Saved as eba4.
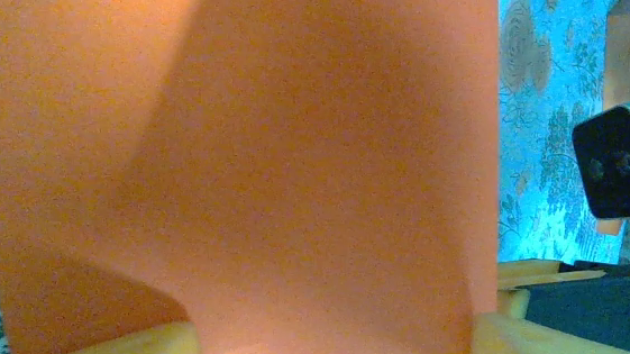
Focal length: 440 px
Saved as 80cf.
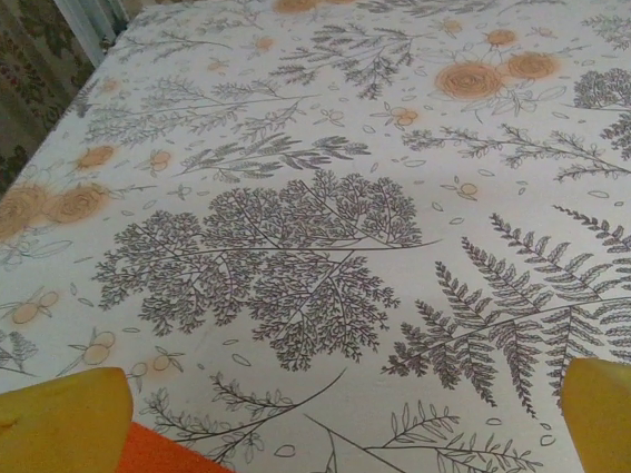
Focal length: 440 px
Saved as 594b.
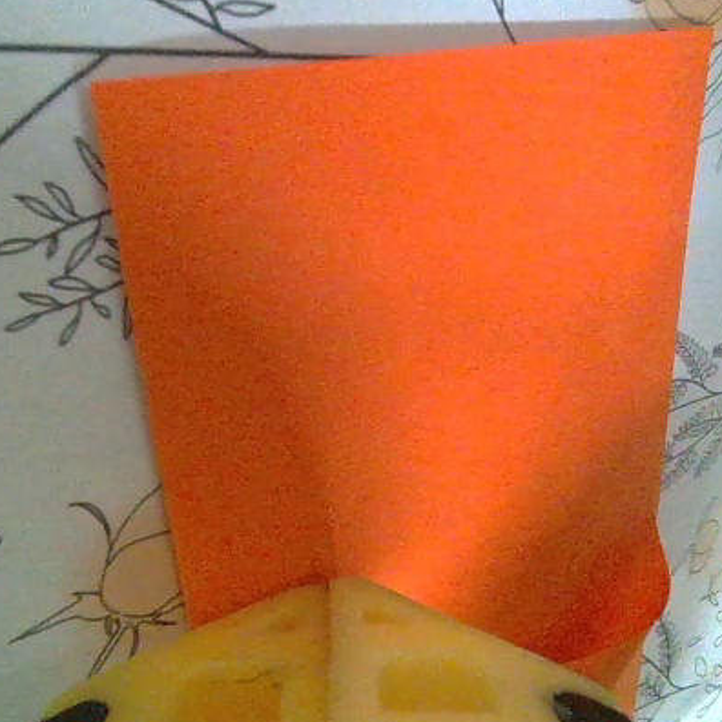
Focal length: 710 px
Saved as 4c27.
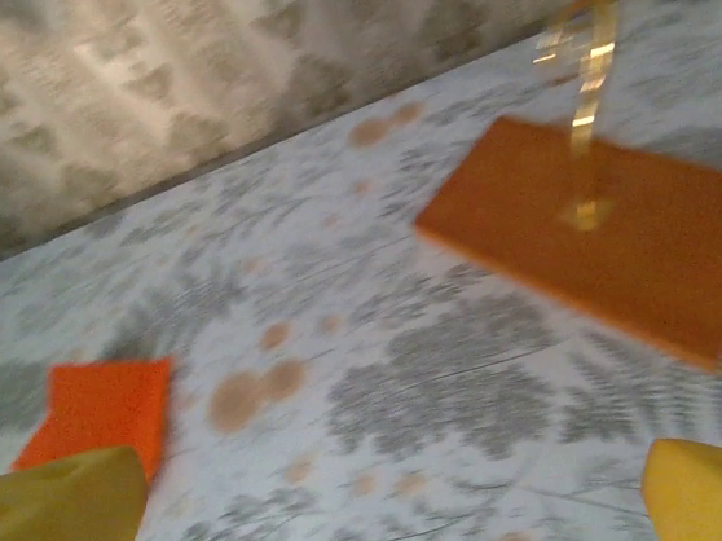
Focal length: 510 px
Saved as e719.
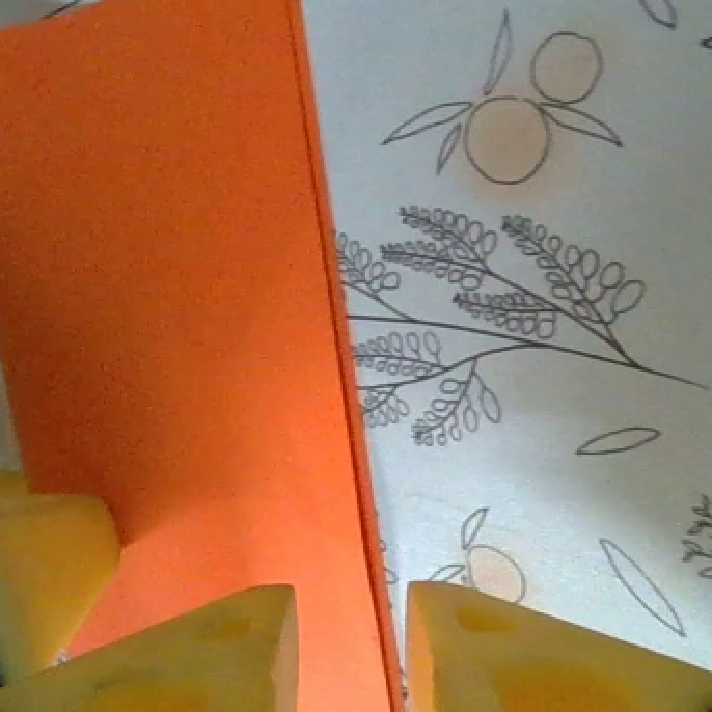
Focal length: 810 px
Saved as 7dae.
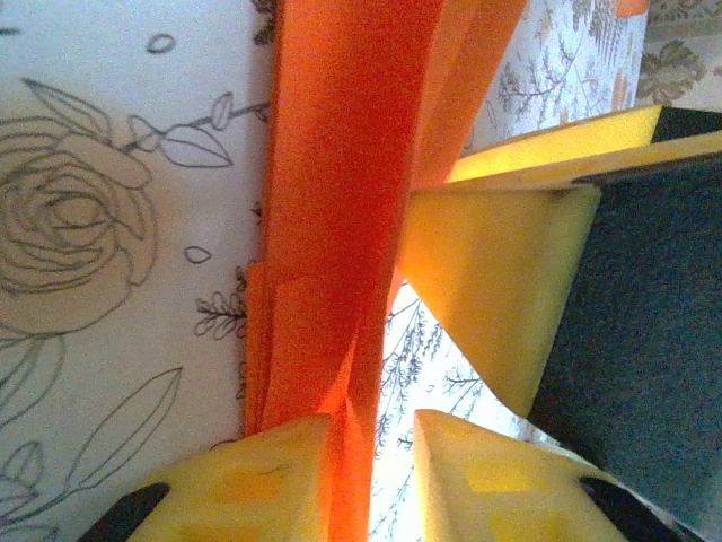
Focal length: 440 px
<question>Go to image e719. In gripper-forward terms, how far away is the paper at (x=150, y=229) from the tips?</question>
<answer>Close to 2.7 inches.</answer>
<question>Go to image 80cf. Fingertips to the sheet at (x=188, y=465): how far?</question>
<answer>I'd put it at 3.6 inches.</answer>
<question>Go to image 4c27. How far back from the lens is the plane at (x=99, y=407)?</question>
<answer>That's 14.9 inches.</answer>
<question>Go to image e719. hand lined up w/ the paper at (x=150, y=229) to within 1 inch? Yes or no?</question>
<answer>No.</answer>
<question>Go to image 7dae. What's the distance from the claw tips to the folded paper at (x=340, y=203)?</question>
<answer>approx 1.9 inches</answer>
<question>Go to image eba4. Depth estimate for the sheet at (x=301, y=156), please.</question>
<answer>About 3.4 inches from the camera.</answer>
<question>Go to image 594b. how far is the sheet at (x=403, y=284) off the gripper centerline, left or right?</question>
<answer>About 0.3 inches to the right, I think.</answer>
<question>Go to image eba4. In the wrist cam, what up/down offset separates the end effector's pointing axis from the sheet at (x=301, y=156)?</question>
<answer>1.5 inches up relative to the gripper axis.</answer>
